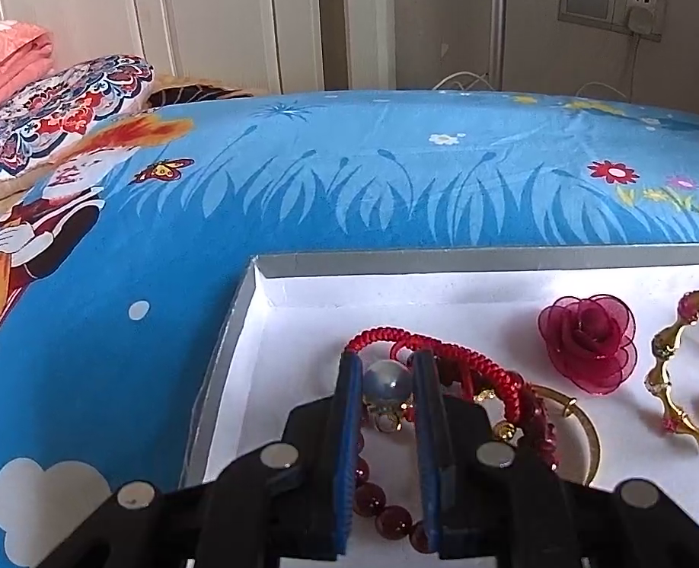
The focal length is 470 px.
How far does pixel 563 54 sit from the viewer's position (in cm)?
62.9

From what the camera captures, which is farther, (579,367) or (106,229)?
(106,229)

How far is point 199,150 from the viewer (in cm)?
34.2

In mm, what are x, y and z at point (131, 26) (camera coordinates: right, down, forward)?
(-463, -516, 787)

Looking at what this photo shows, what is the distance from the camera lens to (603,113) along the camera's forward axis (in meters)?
0.359

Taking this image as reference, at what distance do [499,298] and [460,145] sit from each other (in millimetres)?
168

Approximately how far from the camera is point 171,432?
17.9cm

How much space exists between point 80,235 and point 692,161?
472 mm

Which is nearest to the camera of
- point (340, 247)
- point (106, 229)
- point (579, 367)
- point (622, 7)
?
point (579, 367)

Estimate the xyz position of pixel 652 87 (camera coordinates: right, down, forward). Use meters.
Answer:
(0.492, -0.318, 0.602)

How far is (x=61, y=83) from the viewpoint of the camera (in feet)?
2.032

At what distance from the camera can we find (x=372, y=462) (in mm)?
160

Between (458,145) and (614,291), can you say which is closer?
(614,291)

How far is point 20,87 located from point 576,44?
1.116 meters

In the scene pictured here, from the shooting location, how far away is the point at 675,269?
193 millimetres

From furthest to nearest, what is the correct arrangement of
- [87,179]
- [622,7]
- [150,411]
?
[622,7]
[87,179]
[150,411]

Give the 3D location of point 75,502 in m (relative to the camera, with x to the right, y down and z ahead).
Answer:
(-0.114, 0.091, 0.154)

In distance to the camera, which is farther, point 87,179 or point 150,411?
point 87,179

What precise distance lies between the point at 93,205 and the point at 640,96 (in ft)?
2.555

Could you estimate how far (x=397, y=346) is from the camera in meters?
0.177

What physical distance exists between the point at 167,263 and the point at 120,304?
0.123 ft

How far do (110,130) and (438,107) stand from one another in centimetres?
31.2

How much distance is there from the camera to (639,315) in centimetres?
19.0
